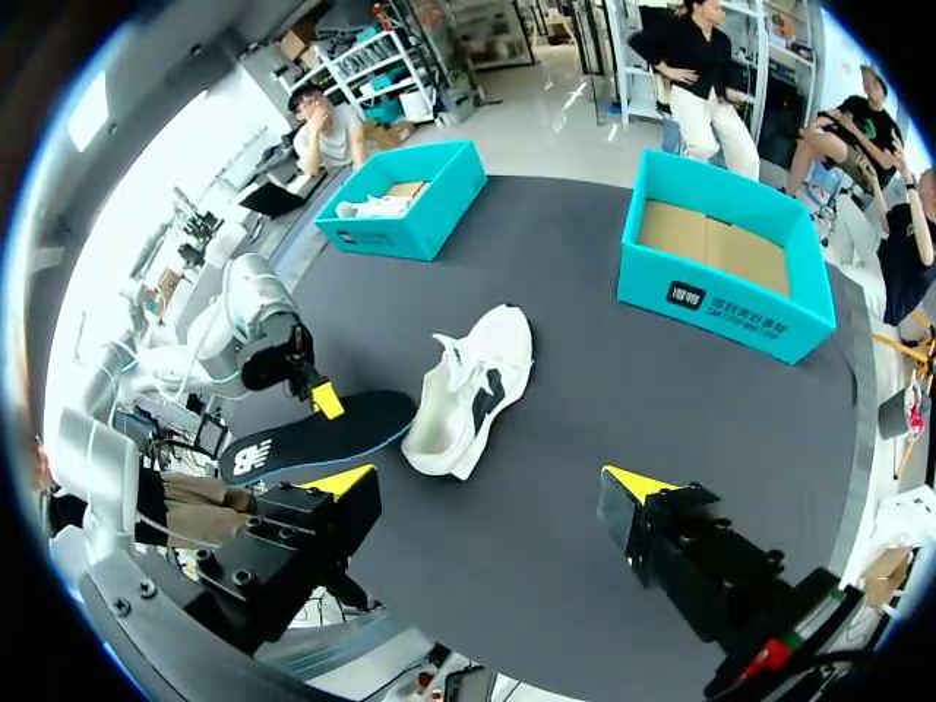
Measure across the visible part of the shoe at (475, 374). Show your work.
Physical size ≈ 26.8 cm
Opposite edges: (447, 474), (495, 308)
Size in pixels = √((495 - 447)² + (474 - 308)²) = 173 px
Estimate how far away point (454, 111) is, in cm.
248.8
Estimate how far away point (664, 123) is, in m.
1.45
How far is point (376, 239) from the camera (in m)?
0.65
